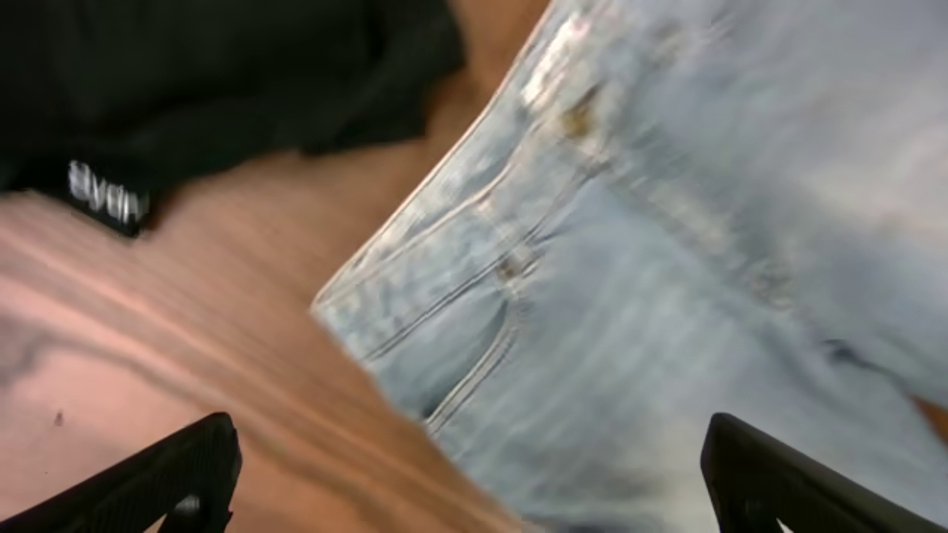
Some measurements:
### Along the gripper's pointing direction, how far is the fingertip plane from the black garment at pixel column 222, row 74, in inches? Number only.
5.2

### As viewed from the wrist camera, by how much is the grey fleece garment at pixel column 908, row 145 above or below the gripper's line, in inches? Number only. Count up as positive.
not in this picture

